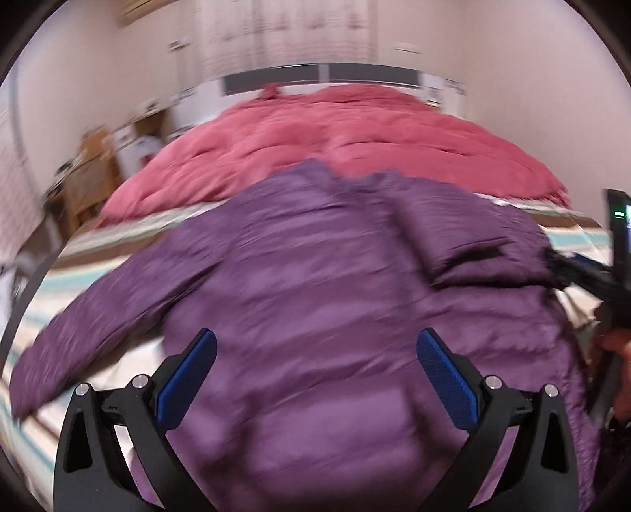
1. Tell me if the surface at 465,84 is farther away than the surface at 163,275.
yes
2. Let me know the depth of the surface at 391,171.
36.0 cm
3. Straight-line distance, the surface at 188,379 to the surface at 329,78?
233.6 cm
